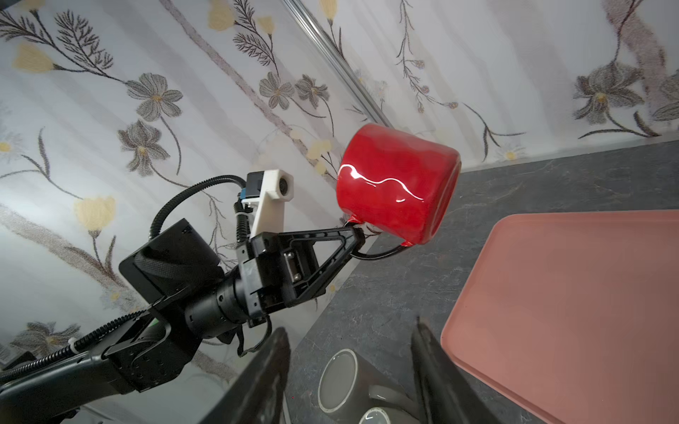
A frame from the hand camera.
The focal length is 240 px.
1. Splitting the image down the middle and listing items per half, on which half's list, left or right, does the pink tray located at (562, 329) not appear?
left
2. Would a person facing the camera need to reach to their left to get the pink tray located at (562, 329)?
yes
